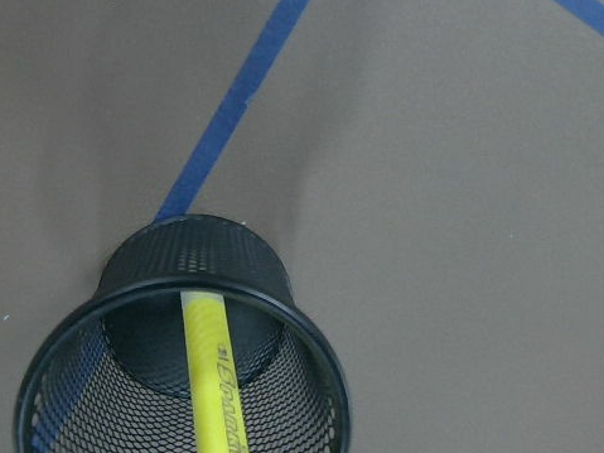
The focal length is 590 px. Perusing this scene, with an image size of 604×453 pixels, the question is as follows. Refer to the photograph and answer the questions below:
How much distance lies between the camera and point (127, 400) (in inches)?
9.15

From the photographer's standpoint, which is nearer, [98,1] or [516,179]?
[98,1]

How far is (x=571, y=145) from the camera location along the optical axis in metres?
0.26

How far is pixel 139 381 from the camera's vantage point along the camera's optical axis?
0.25 meters

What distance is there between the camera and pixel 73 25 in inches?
8.62

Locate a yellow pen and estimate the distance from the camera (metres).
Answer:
[217,410], 0.176 metres

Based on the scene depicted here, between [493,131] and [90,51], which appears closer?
[90,51]

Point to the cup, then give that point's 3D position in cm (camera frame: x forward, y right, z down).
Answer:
(318,352), at (16.1, 0.4, 3.5)

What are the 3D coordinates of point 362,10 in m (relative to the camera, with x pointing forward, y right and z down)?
(0.233, 0.024, -0.086)

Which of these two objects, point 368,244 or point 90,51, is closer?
point 90,51

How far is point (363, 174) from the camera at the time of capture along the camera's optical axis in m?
0.25

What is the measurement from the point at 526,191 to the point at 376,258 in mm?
72

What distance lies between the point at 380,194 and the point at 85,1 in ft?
0.46

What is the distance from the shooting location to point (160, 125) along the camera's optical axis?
23.1cm

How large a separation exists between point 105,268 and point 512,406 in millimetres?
198

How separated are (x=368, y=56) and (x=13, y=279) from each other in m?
0.17

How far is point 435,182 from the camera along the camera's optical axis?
25.3 centimetres

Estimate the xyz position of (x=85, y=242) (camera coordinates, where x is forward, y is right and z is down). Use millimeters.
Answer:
(236, -89, 7)

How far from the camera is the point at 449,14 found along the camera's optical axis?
239 millimetres
